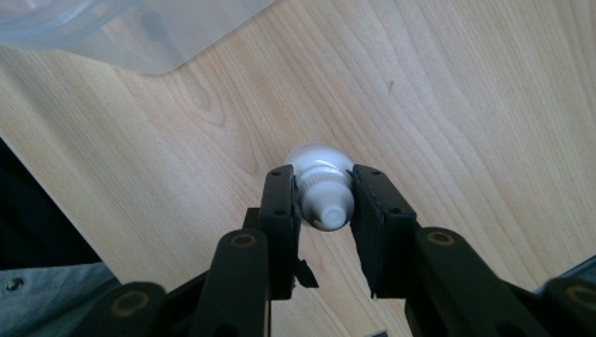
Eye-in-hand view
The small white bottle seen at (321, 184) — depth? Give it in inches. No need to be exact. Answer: 4 inches
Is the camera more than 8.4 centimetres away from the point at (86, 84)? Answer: yes
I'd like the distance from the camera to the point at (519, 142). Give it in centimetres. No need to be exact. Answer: 20 centimetres
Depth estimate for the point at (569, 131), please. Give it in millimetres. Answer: 202 millimetres
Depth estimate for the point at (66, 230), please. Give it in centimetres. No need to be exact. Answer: 27 centimetres
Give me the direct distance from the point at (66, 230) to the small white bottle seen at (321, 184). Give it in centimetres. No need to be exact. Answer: 27 centimetres
